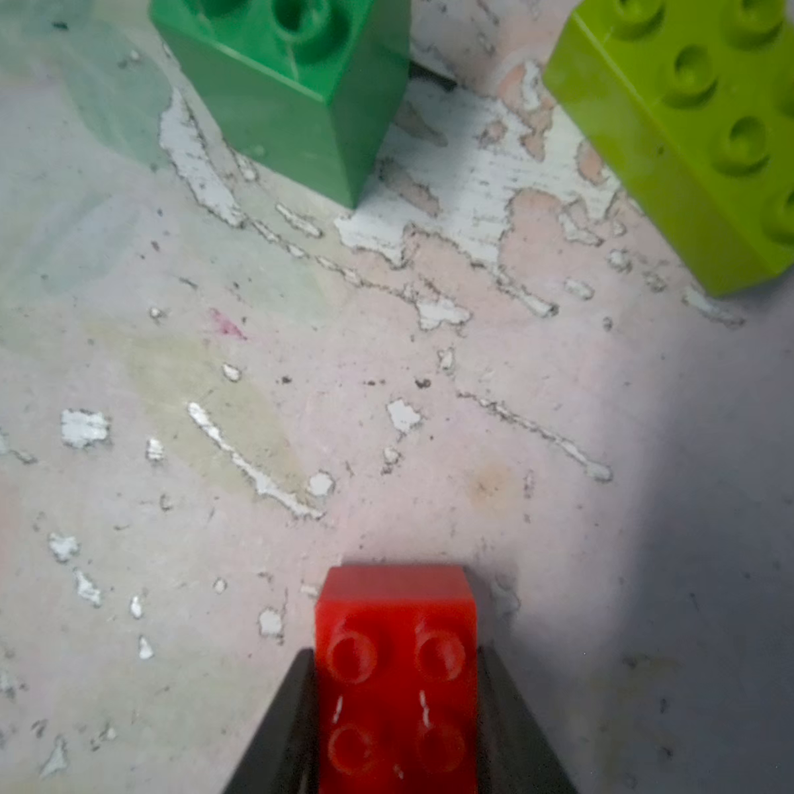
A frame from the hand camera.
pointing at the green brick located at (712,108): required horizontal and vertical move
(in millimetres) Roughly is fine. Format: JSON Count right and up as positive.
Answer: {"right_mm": 61, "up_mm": 98}
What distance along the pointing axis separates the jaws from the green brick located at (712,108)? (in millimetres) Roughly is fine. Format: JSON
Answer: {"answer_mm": 37}
